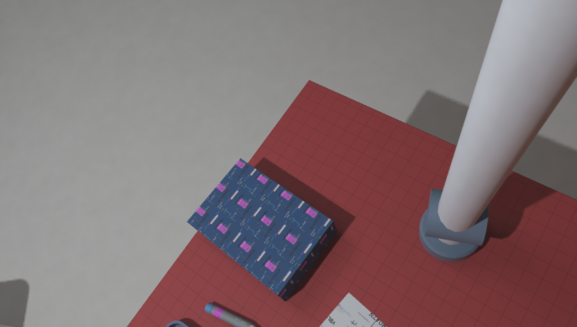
Question: At what distance from the camera does the box at [264, 227] appear? (in centimetres) Answer in a sentence.
Answer: The camera sees the box at [264, 227] at a depth of 77.8 cm.

Question: At what distance from the camera does pixel [543, 291] appear? (in centimetres) Answer in a sentence.
Answer: The camera sees pixel [543, 291] at a depth of 70.7 cm.

Question: At what distance from the camera does pixel [483, 148] appear? (in centimetres) Answer in a sentence.
Answer: The camera sees pixel [483, 148] at a depth of 38.2 cm.

Question: At what distance from the camera does pixel [246, 219] appear? (in centimetres) Answer in a sentence.
Answer: The camera sees pixel [246, 219] at a depth of 79.1 cm.

Question: At what distance from the camera does pixel [132, 186] appear? (in centimetres) Answer in a sentence.
Answer: The camera sees pixel [132, 186] at a depth of 172.4 cm.

Question: At what distance from the camera does pixel [448, 261] appear? (in centimetres) Answer in a sentence.
Answer: The camera sees pixel [448, 261] at a depth of 74.5 cm.

Question: Which lies at the greater depth: pixel [560, 90] or pixel [431, 247]? Answer in a sentence.
Answer: Checking pixel [560, 90] against pixel [431, 247], the farther from the camera turns out to be pixel [431, 247].

